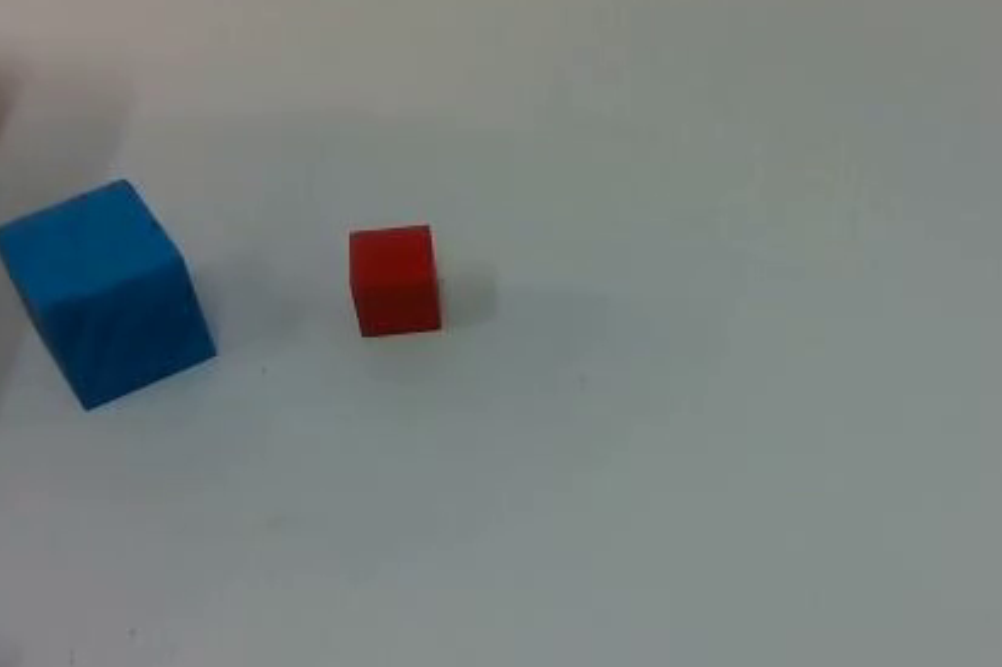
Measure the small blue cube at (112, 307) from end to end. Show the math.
Physical size ~ 6.6 cm
Edge pixels: (68, 202), (145, 383)
Size in the image = sqrt((145 - 68)**2 + (383 - 202)**2) = 197 px
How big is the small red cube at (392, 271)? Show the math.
Physical size ~ 3.8 cm
Edge pixels: (388, 228), (398, 332)
Size in the image = sqrt((398 - 388)**2 + (332 - 228)**2) = 104 px
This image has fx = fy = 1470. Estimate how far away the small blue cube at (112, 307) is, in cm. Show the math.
Depth = focal length * physical size / size in the image = 1470 * 6.6 / 197 = 49.2 cm
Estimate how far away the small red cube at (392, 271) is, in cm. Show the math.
Depth = focal length * physical size / size in the image = 1470 * 3.8 / 104 = 53.7 cm
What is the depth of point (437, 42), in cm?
67.0
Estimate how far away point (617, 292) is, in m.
0.57
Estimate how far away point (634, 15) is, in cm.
68.6
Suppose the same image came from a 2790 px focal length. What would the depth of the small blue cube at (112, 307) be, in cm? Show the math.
Depth = focal length * physical size / size in the image = 2790 * 6.6 / 197 = 93.5 cm
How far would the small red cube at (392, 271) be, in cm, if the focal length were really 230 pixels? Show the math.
Depth = focal length * physical size / size in the image = 230 * 3.8 / 104 = 8.4 cm
